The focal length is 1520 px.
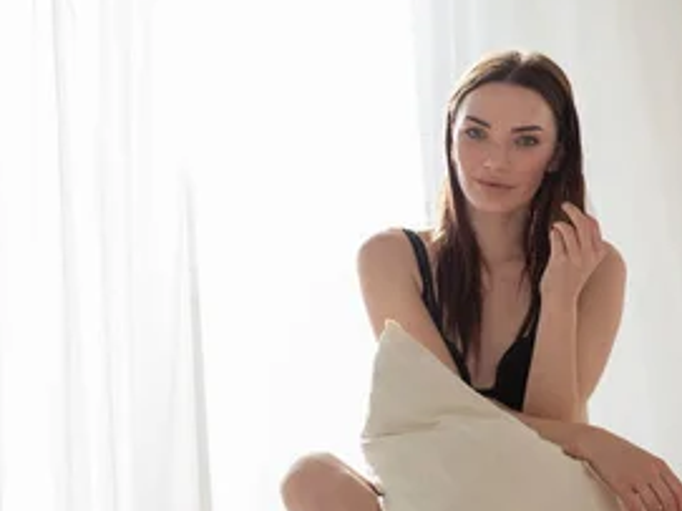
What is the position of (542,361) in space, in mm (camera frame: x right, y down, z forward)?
(280, 148, 2113)

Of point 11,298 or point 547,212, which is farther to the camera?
point 11,298

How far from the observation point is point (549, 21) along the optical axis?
331cm

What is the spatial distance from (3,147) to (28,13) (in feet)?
0.87

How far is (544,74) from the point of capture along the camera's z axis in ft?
7.46

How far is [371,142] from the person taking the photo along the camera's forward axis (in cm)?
328

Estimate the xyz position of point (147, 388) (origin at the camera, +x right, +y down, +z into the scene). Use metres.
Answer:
(-0.37, 0.25, 2.96)

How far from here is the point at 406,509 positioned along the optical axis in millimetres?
1782

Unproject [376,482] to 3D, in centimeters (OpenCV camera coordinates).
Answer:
(5, 30, 203)

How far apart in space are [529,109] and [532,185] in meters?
0.11

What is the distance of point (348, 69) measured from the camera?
3.28 meters

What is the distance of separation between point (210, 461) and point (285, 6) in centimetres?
96

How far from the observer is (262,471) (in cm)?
315

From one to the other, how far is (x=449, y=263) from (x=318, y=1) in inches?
45.2

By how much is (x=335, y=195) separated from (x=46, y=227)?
23.8 inches

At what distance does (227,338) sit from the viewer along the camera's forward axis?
3167 mm

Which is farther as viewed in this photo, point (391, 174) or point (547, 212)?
point (391, 174)

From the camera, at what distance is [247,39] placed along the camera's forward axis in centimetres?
321

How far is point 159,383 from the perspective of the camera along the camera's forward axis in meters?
2.97

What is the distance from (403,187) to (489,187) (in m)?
1.04
